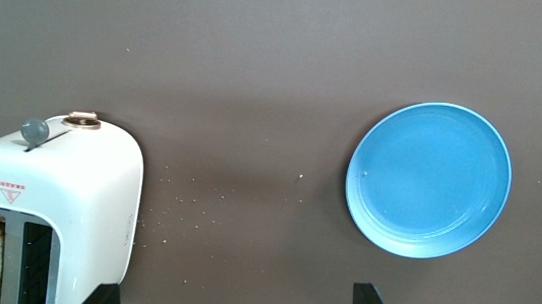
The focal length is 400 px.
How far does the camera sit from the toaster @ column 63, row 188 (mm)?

331

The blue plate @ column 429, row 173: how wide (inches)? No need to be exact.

8

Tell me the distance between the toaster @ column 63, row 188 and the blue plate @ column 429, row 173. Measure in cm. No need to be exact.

41

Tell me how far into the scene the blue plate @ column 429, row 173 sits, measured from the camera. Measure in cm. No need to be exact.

49

